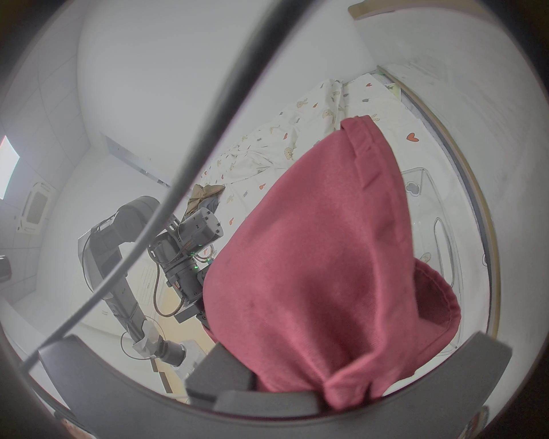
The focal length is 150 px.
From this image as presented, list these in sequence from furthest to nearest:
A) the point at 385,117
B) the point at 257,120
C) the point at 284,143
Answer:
the point at 257,120 > the point at 284,143 > the point at 385,117

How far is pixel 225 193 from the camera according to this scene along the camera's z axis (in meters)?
1.042

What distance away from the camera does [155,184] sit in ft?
9.843

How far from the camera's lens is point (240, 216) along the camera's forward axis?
731 millimetres

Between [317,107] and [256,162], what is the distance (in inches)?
16.53

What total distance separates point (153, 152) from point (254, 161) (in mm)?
2075

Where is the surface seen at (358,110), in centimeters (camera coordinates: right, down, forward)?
(36.6, -47.0, 49.4)

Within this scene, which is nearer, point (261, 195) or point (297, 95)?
point (261, 195)

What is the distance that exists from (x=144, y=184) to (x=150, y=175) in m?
0.289

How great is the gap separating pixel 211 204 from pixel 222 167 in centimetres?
43.2

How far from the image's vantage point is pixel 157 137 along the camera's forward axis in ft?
4.674

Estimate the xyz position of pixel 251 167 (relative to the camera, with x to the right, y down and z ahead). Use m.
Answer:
(-0.130, -0.308, 0.836)

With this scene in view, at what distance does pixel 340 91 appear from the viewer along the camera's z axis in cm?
59.3

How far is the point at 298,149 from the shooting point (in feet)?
1.837

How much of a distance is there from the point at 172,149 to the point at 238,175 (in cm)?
142.9

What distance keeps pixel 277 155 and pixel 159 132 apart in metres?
1.720

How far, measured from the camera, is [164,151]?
1.679 m

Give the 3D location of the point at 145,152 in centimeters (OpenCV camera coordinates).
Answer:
(-206.5, -108.3, 178.0)

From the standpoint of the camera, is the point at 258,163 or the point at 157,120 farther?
the point at 157,120

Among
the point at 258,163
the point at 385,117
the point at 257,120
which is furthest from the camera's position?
the point at 257,120

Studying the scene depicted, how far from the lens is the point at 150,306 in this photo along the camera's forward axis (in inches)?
80.13

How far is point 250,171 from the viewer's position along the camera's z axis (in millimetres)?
854

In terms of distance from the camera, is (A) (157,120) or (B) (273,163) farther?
(A) (157,120)
